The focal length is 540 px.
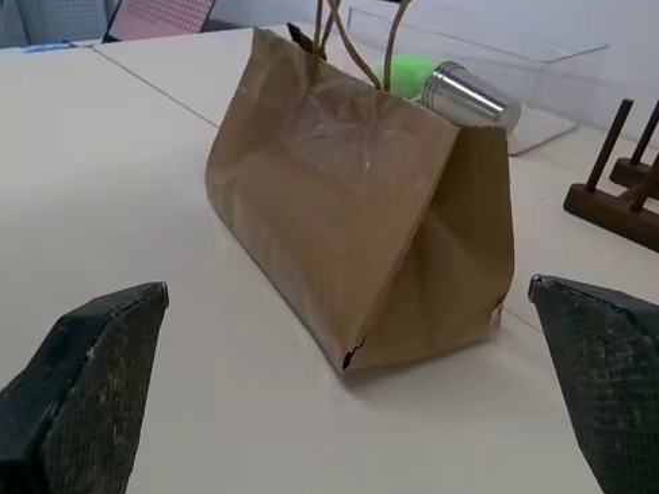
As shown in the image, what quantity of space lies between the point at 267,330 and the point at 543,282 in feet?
0.669

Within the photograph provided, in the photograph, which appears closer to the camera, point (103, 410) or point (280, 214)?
point (103, 410)

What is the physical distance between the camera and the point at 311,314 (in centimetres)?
27.5

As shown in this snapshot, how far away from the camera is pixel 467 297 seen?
0.908 feet

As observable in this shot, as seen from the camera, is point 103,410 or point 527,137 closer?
point 103,410

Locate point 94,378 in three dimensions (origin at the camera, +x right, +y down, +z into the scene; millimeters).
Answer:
(-31, 17, 68)

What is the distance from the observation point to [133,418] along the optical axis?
8.3 cm

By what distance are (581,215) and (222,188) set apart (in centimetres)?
29.9

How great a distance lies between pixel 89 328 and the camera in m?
0.072

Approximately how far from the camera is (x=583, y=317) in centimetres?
8.9

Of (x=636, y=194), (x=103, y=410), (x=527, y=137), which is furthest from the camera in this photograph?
(x=527, y=137)

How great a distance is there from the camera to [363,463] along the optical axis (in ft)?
0.746

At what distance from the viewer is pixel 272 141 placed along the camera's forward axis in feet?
1.058

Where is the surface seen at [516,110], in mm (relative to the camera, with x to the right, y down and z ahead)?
(190, -140, 557)

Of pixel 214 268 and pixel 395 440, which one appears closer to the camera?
pixel 395 440

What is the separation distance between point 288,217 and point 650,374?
0.234 m

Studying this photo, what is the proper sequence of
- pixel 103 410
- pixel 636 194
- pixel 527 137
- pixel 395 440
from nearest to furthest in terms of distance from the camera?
pixel 103 410 → pixel 395 440 → pixel 636 194 → pixel 527 137

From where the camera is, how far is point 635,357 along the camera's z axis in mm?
76

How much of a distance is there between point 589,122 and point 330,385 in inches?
21.80

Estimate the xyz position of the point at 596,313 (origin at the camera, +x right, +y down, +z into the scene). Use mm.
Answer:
(41, 10, 85)

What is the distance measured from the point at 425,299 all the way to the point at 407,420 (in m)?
0.057

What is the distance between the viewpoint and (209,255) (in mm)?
344

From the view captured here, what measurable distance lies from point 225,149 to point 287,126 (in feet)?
0.206
